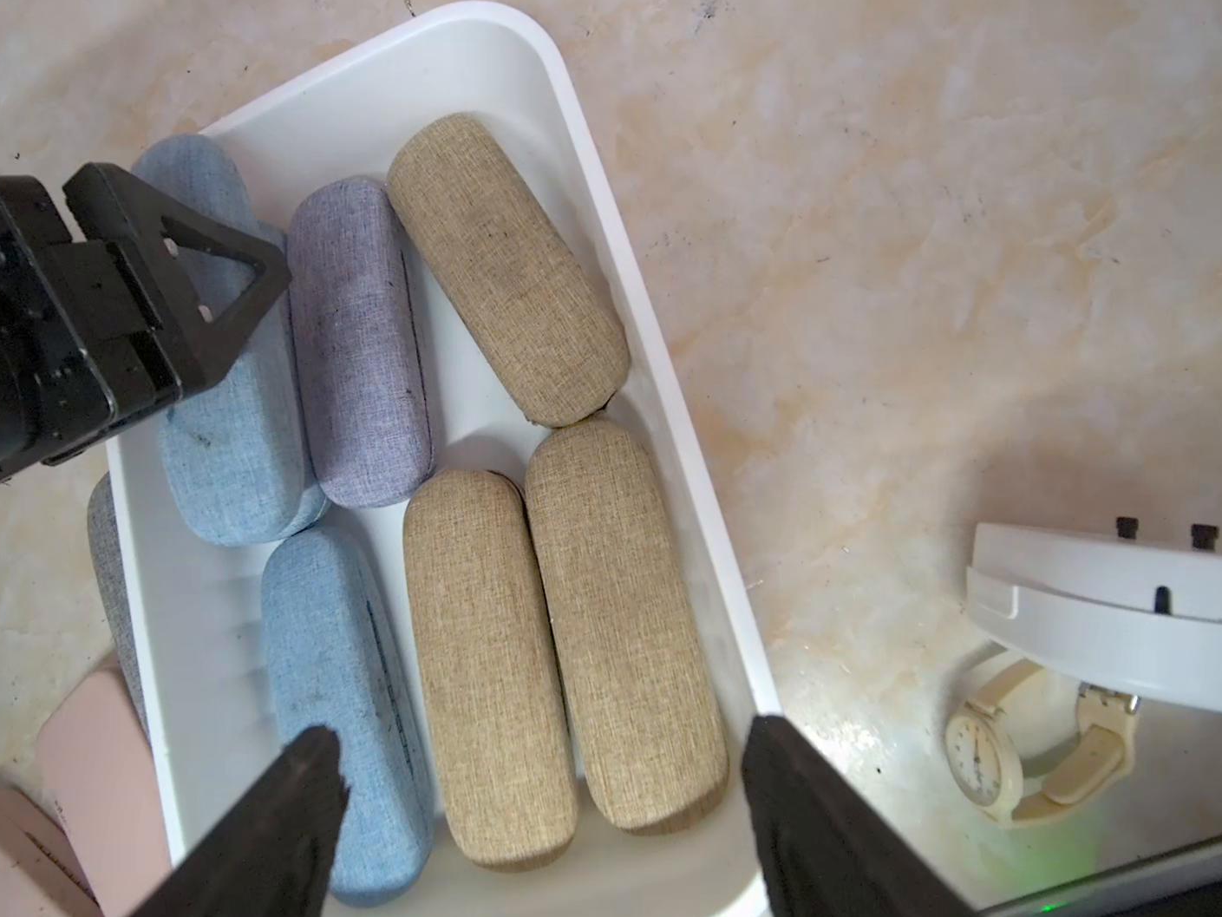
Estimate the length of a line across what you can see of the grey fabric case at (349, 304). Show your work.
Actual span ≈ 16.1 cm
Opposite edges: (332, 184), (379, 506)
Apparent span = √((379 - 332)² + (506 - 184)²) = 325 px
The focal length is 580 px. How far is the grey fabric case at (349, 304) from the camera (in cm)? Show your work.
Distance = focal length · actual span / apparent span = 580 · 16.1 / 325 = 28.7 cm
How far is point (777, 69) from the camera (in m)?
0.302
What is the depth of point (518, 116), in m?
0.295
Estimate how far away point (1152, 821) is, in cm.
22.5
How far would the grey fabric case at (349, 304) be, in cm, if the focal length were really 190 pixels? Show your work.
Distance = focal length · actual span / apparent span = 190 · 16.1 / 325 = 9.4 cm
